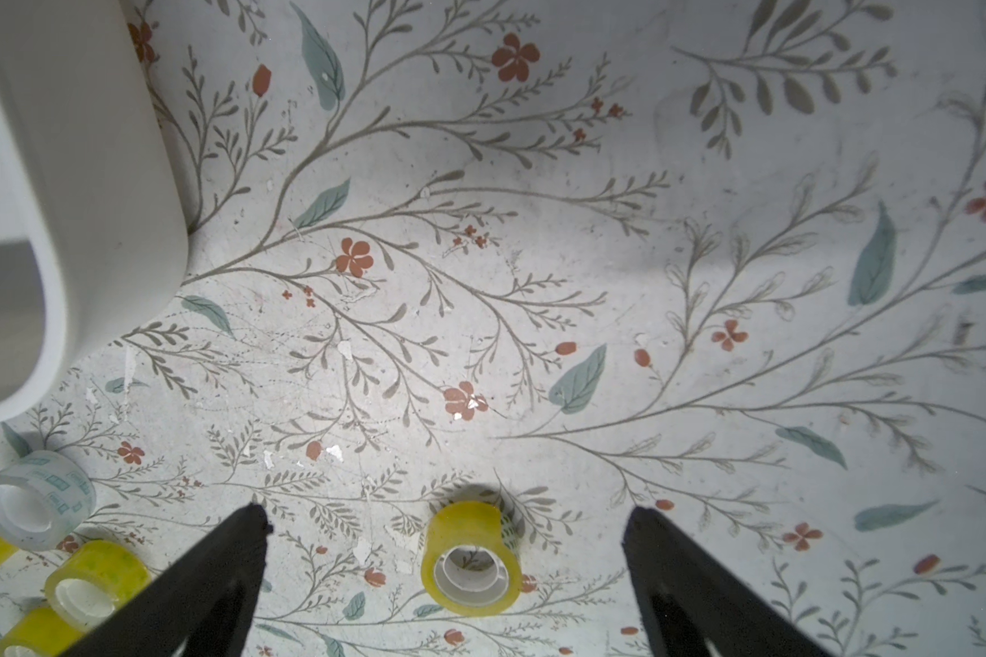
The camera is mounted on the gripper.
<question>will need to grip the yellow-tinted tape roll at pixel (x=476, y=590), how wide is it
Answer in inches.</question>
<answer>1.7 inches</answer>
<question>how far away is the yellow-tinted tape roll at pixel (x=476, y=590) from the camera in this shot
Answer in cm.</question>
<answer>18.8 centimetres</answer>
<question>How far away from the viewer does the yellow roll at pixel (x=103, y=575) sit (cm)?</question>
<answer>21.4 centimetres</answer>
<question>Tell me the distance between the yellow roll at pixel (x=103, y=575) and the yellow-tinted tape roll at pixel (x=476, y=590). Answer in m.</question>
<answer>0.210 metres</answer>
